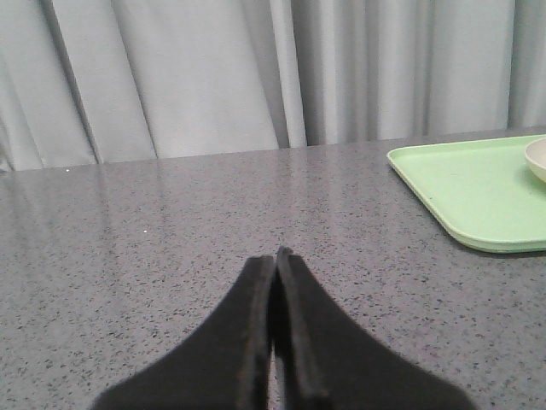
Give me the range from the camera to the surface at x=60, y=255.
A: 37.5 cm
B: 8.2 cm
C: 13.6 cm
D: 22.6 cm
Answer: A
how far is the surface at x=203, y=16 from the surface at x=41, y=77 in real life
A: 25.1 cm
B: 4.9 cm
C: 14.5 cm
D: 8.4 cm
Answer: A
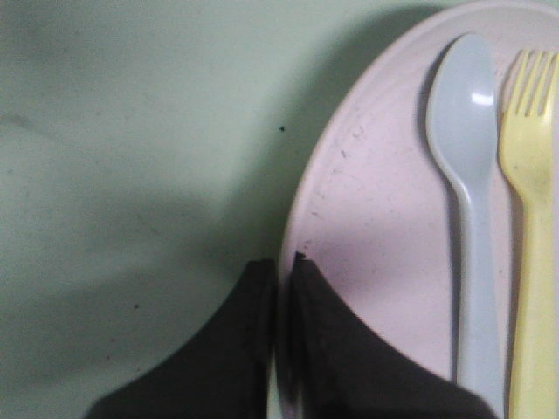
Give me the range from the camera to the surface at x=311, y=213.
A: 23.0 cm
B: 7.5 cm
C: 13.1 cm
Answer: C
how far is the surface at x=120, y=325 from the surface at x=78, y=375 in real life
Answer: 1.5 cm
